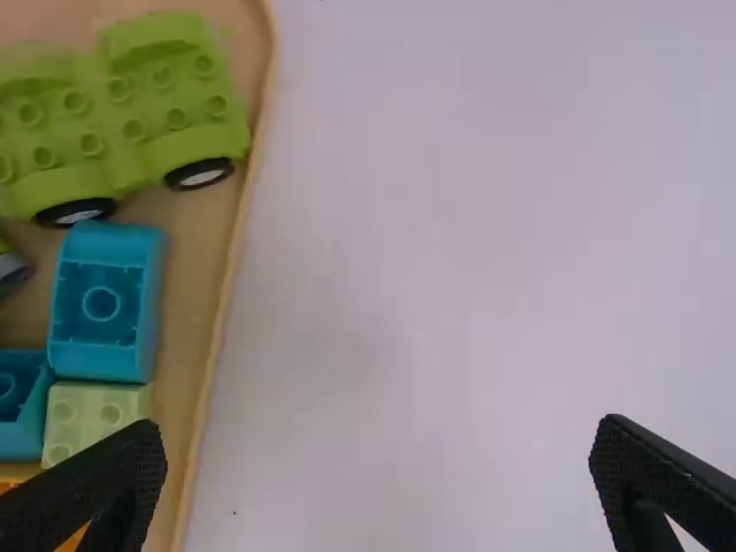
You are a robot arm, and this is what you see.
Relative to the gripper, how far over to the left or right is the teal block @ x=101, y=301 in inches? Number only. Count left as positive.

4.0

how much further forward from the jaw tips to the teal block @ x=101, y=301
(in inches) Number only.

2.9

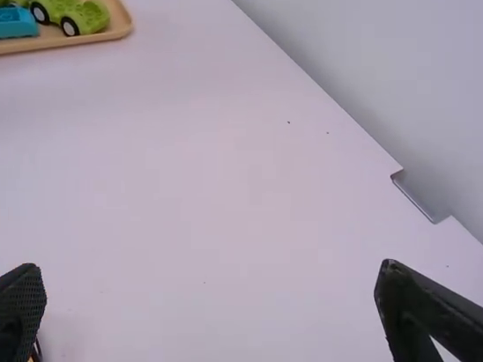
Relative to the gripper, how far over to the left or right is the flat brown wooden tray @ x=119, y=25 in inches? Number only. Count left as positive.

4.8

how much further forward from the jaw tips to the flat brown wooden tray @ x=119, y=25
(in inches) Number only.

16.9

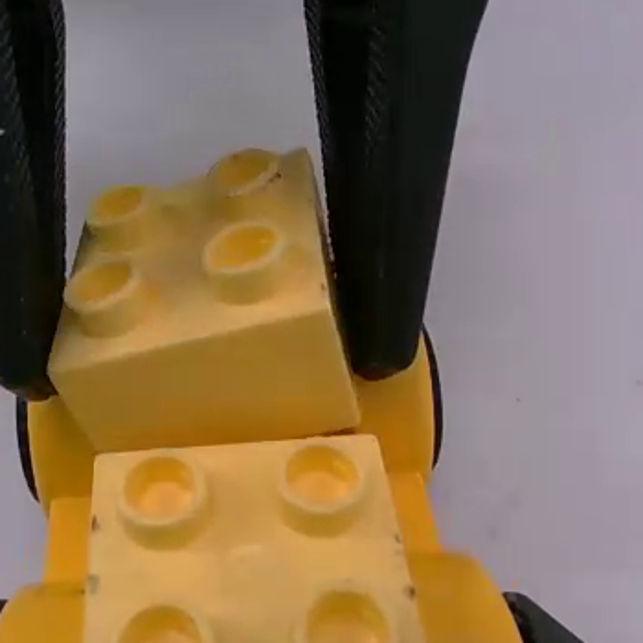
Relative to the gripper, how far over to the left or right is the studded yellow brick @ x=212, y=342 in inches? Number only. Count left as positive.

0.2

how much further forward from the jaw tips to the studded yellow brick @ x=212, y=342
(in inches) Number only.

0.3

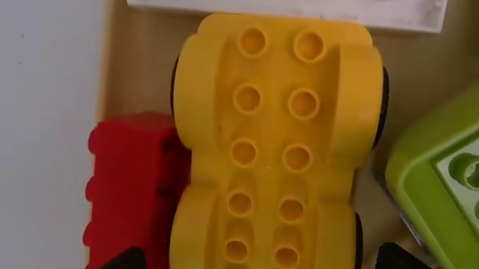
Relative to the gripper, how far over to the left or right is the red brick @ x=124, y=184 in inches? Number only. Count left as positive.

1.6

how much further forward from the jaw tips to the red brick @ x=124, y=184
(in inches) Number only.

0.5

